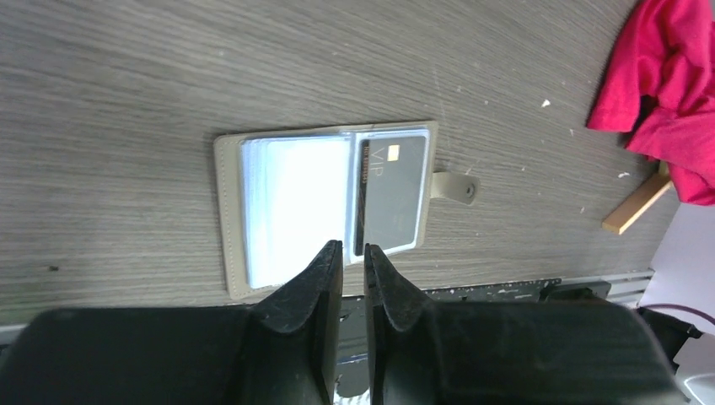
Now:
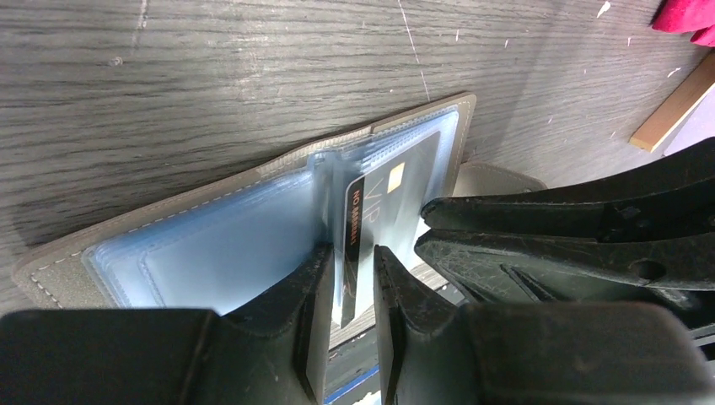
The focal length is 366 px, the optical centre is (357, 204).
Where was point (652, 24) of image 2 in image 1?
[586, 125]
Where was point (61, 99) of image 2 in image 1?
[316, 61]
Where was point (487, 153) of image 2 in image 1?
[480, 173]
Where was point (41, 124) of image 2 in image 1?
[307, 67]
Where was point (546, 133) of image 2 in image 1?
[522, 179]
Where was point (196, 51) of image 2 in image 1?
[358, 59]
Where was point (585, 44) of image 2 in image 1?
[538, 122]
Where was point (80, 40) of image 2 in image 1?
[329, 44]
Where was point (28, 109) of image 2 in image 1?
[307, 60]
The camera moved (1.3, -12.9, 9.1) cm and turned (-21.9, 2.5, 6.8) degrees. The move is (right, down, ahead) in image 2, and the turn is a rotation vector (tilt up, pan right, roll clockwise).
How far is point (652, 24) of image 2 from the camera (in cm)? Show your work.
In image 1: (586, 125)
Lens distortion: small
Corrected for the turn = (586, 125) rotated by (21.9, -2.5, -6.8) degrees = (584, -71)
Shift in y = -71 − 24 = -95 px
Pixels from centre = -71 − 204 = -275 px
Depth = (focal length × move down − pixels from centre × move ahead) / shift = (366 × (-12.9) − (-275) × 9.1) / (-95) = (-4721.4 − (-2502.5)) / (-95) = -2218.9 / (-95) = 23.4 cm
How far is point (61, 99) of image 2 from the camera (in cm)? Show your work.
In image 1: (316, 61)
Lens distortion: small
Corrected for the turn = (316, 61) rotated by (21.9, -2.5, -6.8) degrees = (255, -132)
Shift in y = -132 − 99 = -231 px
Pixels from centre = -132 − 204 = -336 px
Depth = (focal length × move down − pixels from centre × move ahead) / shift = (366 × (-12.9) − (-336) × 9.1) / (-231) = (-4721.4 − (-3057.6)) / (-231) = -1663.8 / (-231) = 7.2 cm
